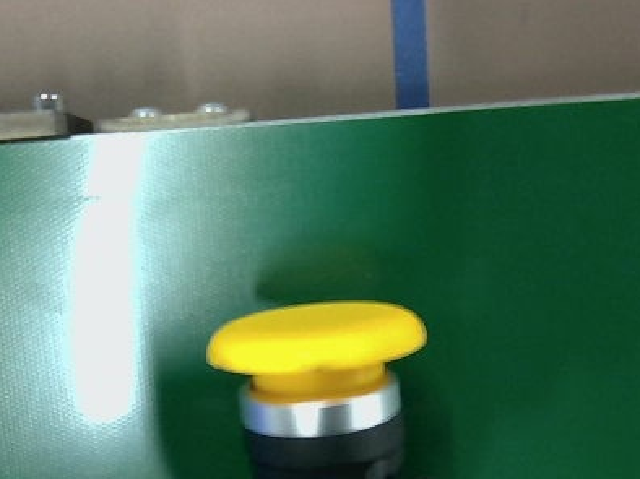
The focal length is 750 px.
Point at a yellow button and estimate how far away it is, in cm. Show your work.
Location: (311, 349)
Opposite edges: (208, 360), (425, 342)
Size in the image = sqrt((425 - 208)**2 + (360 - 342)**2) = 218 px
True size ~ 4.2 cm
Distance = focal length * true size / size in the image = 750 * 4.2 / 218 = 14.4 cm
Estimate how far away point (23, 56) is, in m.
0.22
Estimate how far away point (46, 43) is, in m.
0.22
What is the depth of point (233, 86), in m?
0.23
